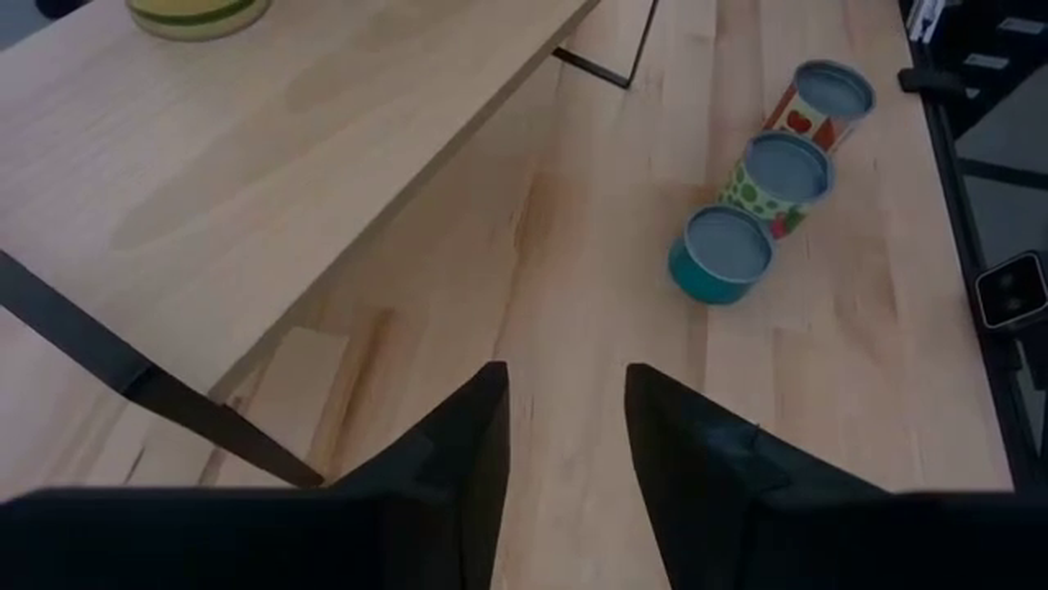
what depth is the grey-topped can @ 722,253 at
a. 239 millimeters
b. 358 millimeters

b

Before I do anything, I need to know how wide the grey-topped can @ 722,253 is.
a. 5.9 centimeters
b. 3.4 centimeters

a

